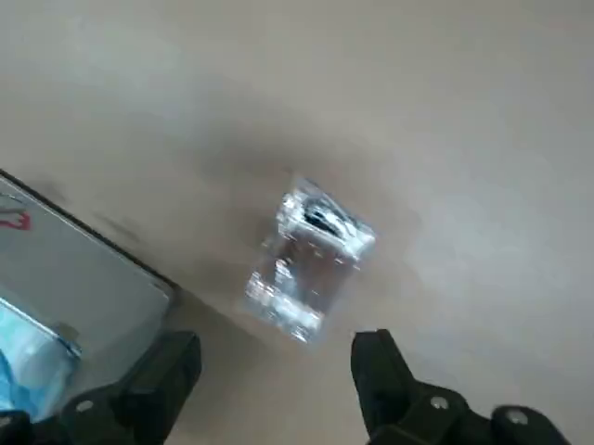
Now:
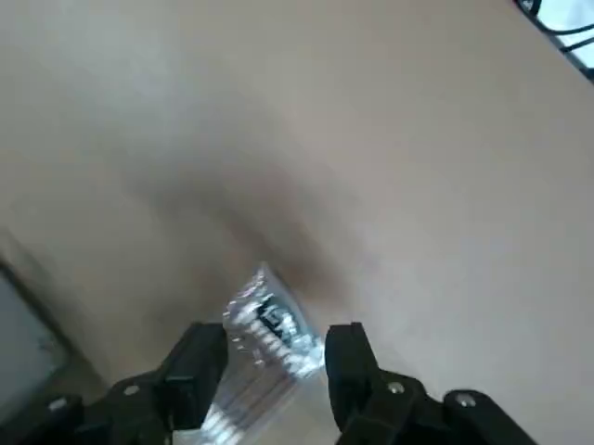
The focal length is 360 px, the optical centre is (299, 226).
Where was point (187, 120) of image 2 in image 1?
[197, 76]
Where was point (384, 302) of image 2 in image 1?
[407, 175]
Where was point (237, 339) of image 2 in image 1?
[293, 242]
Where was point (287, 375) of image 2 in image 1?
[343, 259]
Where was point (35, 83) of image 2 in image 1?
[73, 90]
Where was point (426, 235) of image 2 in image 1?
[428, 105]
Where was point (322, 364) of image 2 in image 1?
[369, 242]
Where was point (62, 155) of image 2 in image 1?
[113, 140]
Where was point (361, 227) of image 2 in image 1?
[369, 117]
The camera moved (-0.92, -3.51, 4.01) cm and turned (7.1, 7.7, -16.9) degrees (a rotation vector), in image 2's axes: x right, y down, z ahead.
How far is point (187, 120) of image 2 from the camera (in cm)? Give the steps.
In image 1: (197, 76)
Lens distortion: small
Corrected for the turn = (197, 76) rotated by (-7.1, -7.7, 16.9) degrees = (192, 91)
Disparity in y = 91 - 120 = -29 px
Pixels from centre = 91 - 226 = -135 px
Depth = (focal length · move down - pixels from centre · move ahead) / disparity = (360 · (-3.51) - (-135) · 4.01) / (-29) = (-1263.6 - (-541.35)) / (-29) = -722.25 / (-29) = 24.9 cm
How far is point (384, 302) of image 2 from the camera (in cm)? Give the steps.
In image 1: (407, 175)
Lens distortion: small
Corrected for the turn = (407, 175) rotated by (-7.1, -7.7, 16.9) degrees = (360, 246)
Disparity in y = 246 - 302 = -56 px
Pixels from centre = 246 - 226 = 20 px
Depth = (focal length · move down - pixels from centre · move ahead) / disparity = (360 · (-3.51) - 20 · 4.01) / (-56) = (-1263.6 - 80.2) / (-56) = -1343.8 / (-56) = 24.0 cm
